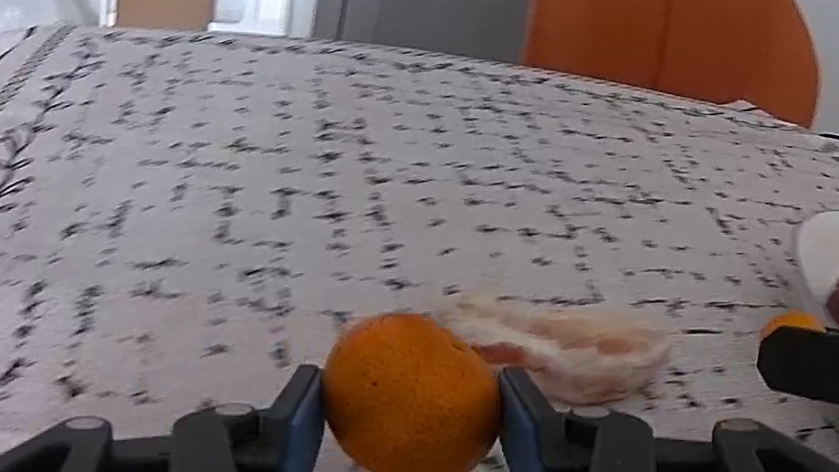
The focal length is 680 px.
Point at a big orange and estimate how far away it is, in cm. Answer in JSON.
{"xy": [414, 408], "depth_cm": 12.5}
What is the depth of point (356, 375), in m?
0.131
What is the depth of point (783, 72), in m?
0.805
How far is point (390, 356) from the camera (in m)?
0.131
